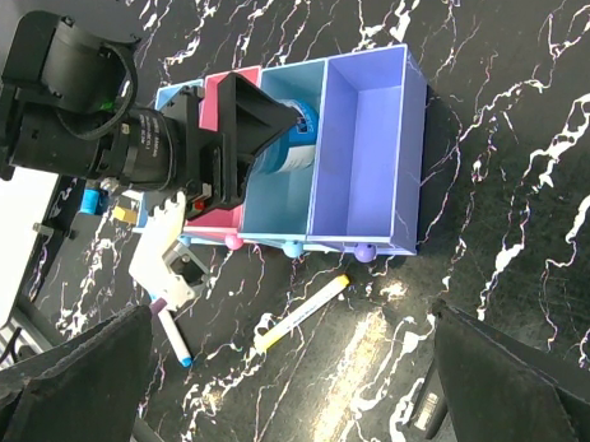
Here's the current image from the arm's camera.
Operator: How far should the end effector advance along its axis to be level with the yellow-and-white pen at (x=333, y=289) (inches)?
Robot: The yellow-and-white pen at (x=333, y=289): 8.0 inches.
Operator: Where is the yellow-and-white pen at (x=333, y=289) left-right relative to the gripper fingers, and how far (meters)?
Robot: Just about 0.040 meters to the right.
